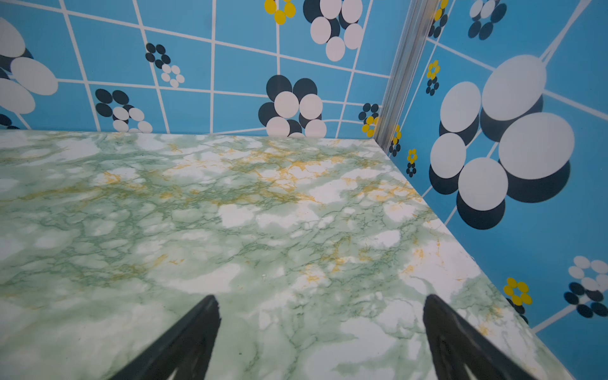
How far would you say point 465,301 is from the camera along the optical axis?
238mm

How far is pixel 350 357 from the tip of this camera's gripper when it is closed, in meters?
0.128

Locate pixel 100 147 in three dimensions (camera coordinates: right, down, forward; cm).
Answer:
(-36.1, -5.6, 35.3)

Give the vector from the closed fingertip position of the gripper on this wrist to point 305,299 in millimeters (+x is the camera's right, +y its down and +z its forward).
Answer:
(-10, 58, 119)

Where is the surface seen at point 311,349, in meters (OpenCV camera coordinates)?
(-0.005, 0.134, 0.182)

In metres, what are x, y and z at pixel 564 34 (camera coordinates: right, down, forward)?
(0.282, -0.161, 0.241)

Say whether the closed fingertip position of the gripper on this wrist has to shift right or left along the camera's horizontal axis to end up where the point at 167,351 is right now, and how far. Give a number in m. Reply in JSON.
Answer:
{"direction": "left", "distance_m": 0.044}

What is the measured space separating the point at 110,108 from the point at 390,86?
585mm

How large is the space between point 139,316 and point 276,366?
0.125 meters

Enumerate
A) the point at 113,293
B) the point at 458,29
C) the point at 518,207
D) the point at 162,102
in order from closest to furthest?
the point at 113,293
the point at 518,207
the point at 458,29
the point at 162,102

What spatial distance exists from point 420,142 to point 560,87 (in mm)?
227

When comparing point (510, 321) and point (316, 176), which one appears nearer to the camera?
point (510, 321)

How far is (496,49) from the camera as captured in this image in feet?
1.025

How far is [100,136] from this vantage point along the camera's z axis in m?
0.375

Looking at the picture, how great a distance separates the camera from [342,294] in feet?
0.732

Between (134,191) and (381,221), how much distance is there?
351mm

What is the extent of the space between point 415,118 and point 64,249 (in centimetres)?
57.9

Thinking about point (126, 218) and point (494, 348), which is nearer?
point (494, 348)

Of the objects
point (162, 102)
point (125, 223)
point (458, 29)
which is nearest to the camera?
point (125, 223)

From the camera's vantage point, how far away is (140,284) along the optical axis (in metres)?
0.202

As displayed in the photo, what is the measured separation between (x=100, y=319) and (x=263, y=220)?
166 millimetres

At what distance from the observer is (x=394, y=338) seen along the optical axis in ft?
0.654

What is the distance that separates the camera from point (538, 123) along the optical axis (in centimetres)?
26.7

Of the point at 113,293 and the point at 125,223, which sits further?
the point at 125,223

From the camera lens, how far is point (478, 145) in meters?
0.342

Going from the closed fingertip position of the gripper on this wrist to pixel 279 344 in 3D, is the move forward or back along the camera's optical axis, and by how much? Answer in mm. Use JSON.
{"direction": "forward", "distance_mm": 87}

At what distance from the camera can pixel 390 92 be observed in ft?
1.646
